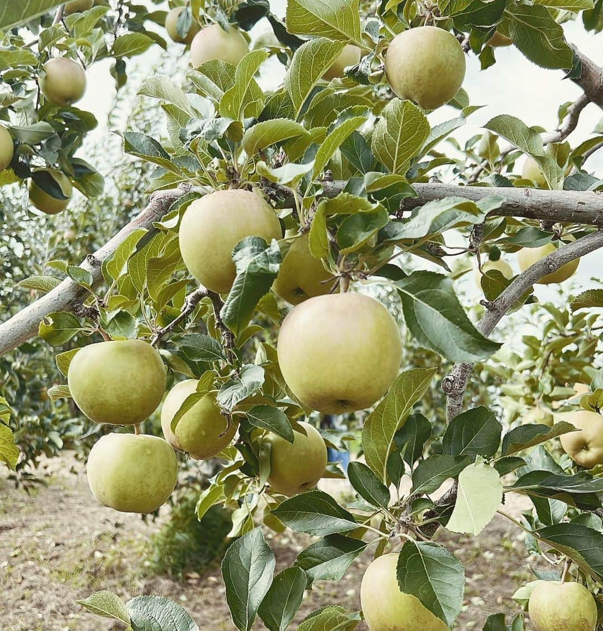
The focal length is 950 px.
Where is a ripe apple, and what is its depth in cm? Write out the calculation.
Location: (339, 351)
Edge pixels: (283, 375), (397, 328)
Apparent size = sqrt((397 - 283)**2 + (375 - 328)**2) = 123 px
Physical size ~ 7.3 cm
Distance = focal length * physical size / apparent size = 950 * 7.3 / 123 = 56.4 cm
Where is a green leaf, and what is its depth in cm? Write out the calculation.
Location: (392, 417)
Edge pixels: (367, 464), (419, 368)
Apparent size = sqrt((419 - 367)**2 + (464 - 368)**2) = 109 px
Physical size ~ 8.4 cm
Distance = focal length * physical size / apparent size = 950 * 8.4 / 109 = 73.2 cm
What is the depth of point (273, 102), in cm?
67.1
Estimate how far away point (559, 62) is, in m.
0.856
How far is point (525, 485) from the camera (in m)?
0.723
